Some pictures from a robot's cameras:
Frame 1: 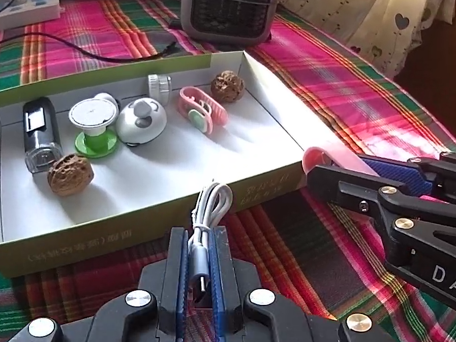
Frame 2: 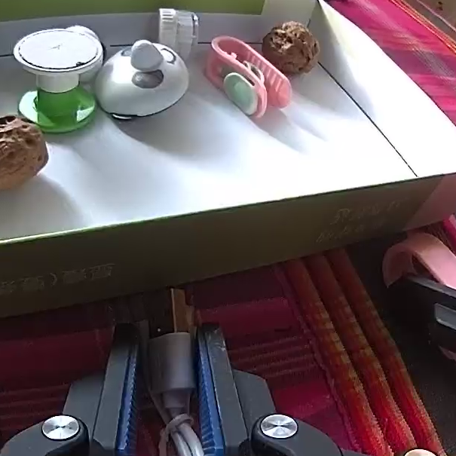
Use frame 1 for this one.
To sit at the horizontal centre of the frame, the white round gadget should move right.
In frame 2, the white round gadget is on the left.
